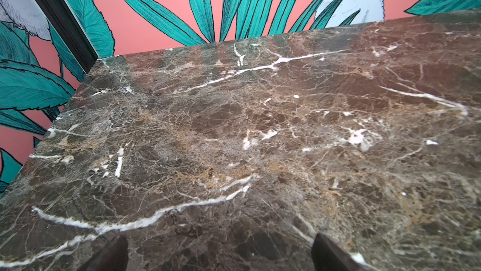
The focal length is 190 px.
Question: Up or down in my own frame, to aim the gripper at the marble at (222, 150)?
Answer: down

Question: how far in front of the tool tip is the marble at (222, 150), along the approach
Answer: 123 millimeters

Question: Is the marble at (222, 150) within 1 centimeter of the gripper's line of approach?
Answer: no

